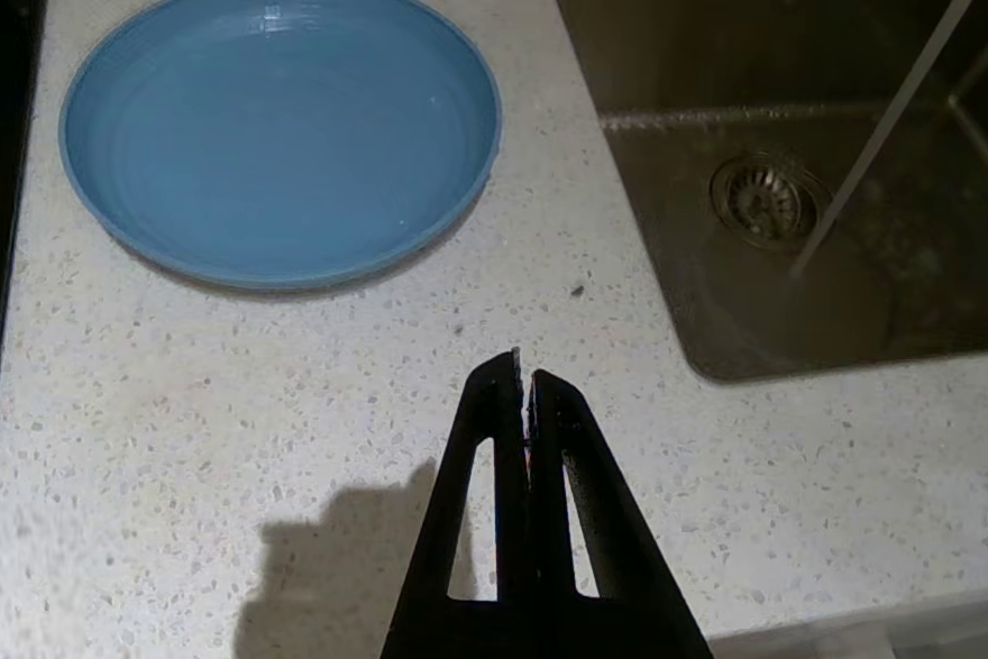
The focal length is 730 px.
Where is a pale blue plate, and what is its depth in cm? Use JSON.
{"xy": [282, 121], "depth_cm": 36.9}
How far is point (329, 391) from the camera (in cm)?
30.6
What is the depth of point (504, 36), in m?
0.421
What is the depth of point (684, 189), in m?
0.676
